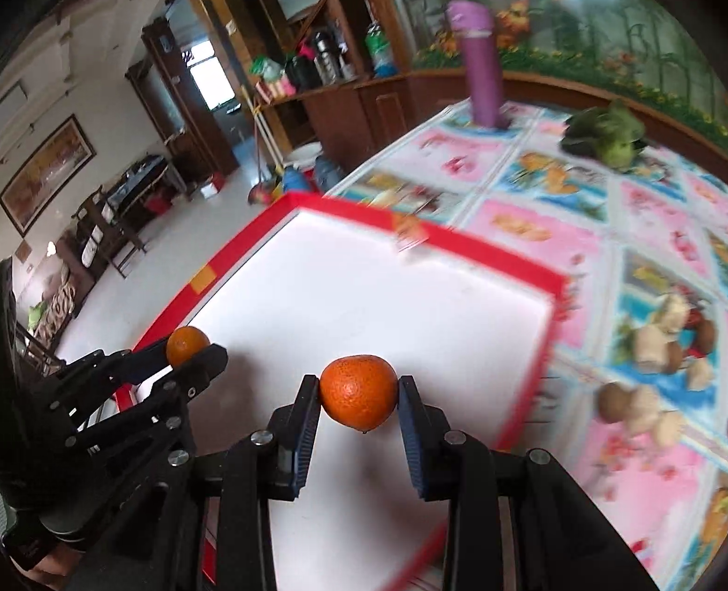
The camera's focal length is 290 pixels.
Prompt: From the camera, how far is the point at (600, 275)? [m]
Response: Around 0.17 metres.

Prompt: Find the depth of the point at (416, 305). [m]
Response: Roughly 0.19 metres.

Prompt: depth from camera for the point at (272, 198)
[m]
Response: It's roughly 2.03 metres from the lens.

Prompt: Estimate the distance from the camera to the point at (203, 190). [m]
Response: Roughly 2.74 metres.

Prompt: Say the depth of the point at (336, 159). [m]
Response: It's roughly 1.60 metres from the lens.

